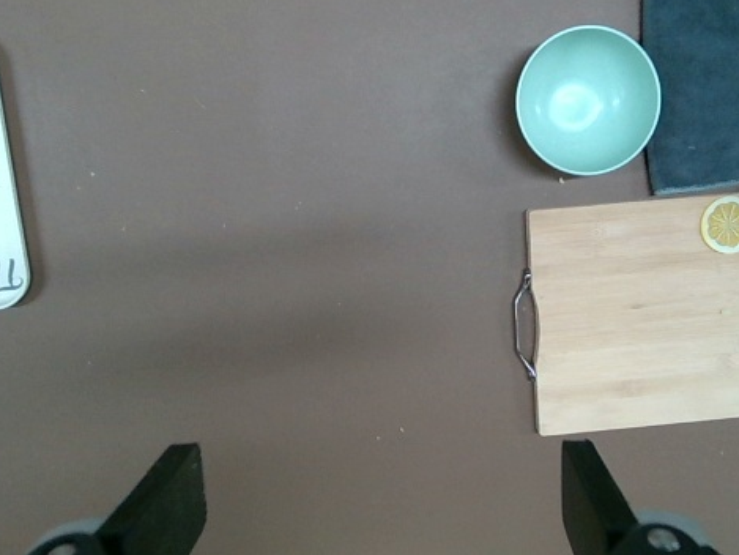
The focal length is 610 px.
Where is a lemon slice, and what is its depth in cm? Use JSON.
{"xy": [730, 218], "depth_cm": 61.0}
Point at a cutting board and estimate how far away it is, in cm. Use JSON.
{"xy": [649, 317], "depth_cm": 62.3}
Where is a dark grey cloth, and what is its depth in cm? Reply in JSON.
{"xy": [701, 5], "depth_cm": 59.3}
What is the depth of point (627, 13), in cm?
59.4
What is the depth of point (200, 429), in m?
0.62
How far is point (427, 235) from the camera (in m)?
0.61
